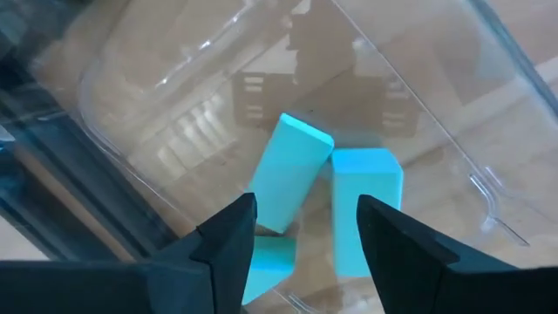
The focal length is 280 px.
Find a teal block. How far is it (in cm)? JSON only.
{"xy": [299, 148], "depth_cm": 14.3}
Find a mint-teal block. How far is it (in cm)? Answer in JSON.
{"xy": [274, 257], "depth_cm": 16.2}
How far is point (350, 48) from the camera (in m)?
0.141
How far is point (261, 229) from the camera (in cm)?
17.7
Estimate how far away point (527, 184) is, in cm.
15.2
